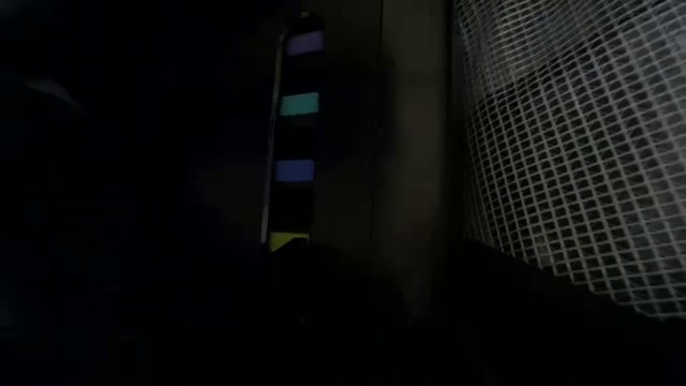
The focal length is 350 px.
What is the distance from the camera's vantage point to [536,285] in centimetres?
7.2

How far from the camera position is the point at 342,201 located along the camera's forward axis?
3.92 inches

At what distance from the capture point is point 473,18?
0.13 m

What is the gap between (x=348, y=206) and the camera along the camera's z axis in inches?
3.88

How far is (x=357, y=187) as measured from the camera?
99mm

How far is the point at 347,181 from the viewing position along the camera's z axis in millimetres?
100

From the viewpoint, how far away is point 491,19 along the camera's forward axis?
0.13 meters

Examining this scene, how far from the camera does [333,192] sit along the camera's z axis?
0.331 feet
